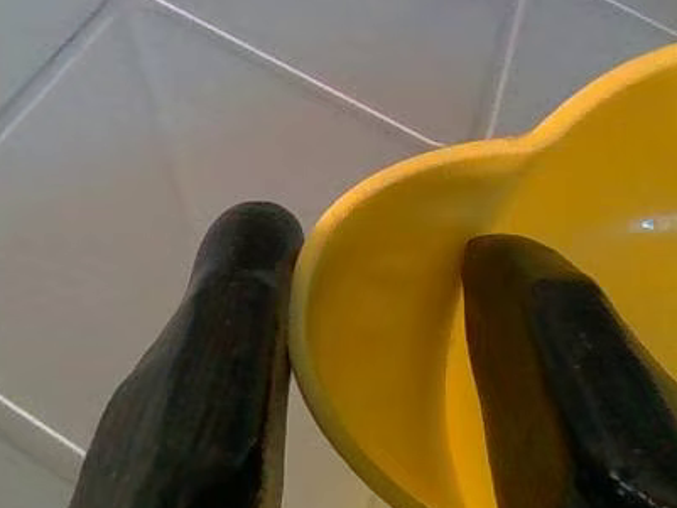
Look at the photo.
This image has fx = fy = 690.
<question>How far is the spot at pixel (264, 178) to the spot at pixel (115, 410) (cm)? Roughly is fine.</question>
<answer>10 centimetres</answer>
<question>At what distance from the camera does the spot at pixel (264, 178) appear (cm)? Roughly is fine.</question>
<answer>16 centimetres</answer>
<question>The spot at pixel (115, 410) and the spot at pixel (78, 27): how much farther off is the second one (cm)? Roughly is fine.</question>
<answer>11 centimetres</answer>
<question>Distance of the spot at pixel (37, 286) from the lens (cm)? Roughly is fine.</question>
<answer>13 centimetres</answer>
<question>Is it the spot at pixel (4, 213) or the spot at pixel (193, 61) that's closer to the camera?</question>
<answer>The spot at pixel (4, 213)</answer>
